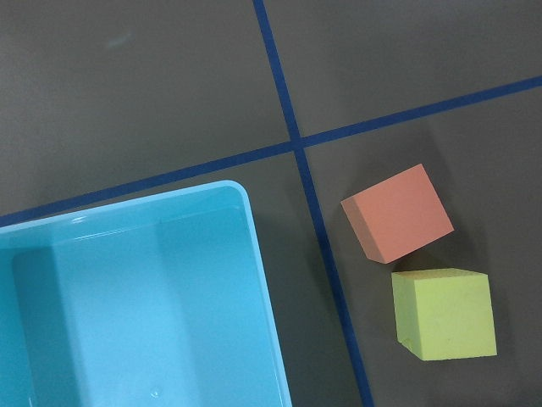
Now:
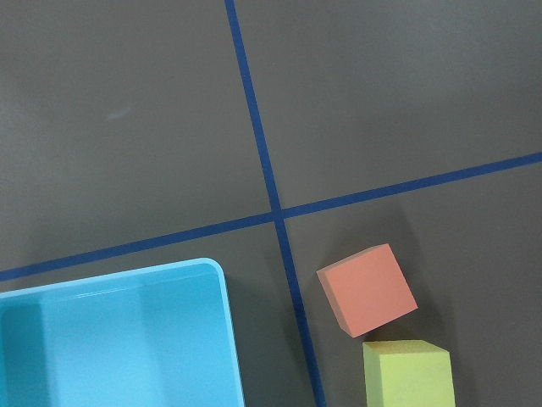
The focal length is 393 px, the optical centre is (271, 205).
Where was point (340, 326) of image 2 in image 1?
[368, 257]
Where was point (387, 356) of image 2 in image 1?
[422, 281]
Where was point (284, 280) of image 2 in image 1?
[307, 212]
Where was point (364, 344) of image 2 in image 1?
[393, 274]
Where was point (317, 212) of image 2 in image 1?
[339, 139]
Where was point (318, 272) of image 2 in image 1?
[342, 202]
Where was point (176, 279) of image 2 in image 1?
[193, 215]
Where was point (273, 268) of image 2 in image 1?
[294, 200]
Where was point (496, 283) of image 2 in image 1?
[532, 207]
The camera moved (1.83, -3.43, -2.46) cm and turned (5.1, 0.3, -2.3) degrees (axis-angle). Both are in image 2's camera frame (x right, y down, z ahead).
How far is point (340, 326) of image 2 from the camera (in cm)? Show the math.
Match in image 1: (368, 257)
Lens distortion: small
Corrected for the turn = (368, 257) rotated by (-5.1, -0.3, 2.3) degrees = (364, 297)
Disparity in y = 297 - 326 = -29 px
Pixels from centre = 297 - 205 = 92 px
Depth = (focal length * move down - pixels from centre * move ahead) / disparity = (393 * (-3.43) - 92 * (-2.46)) / (-29) = (-1347.99 - (-226.32)) / (-29) = -1121.67 / (-29) = 38.7 cm
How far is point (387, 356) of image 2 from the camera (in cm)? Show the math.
Match in image 1: (422, 281)
Lens distortion: small
Corrected for the turn = (422, 281) rotated by (-5.1, -0.3, 2.3) degrees = (419, 324)
Disparity in x = 419 - 387 = 32 px
Pixels from centre = 419 - 271 = 148 px
Depth = (focal length * move right - pixels from centre * move ahead) / disparity = (393 * 1.83 - 148 * (-2.46)) / 32 = (719.19 - (-364.08)) / 32 = 1083.27 / 32 = 33.9 cm
